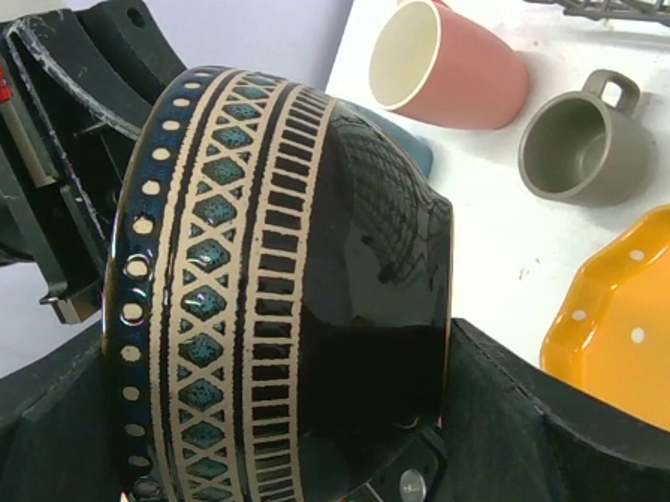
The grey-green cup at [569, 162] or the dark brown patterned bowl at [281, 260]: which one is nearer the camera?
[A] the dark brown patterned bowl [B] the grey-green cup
[A]
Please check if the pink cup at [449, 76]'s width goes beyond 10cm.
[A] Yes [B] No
[B]
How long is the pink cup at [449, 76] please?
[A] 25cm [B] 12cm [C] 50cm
[B]
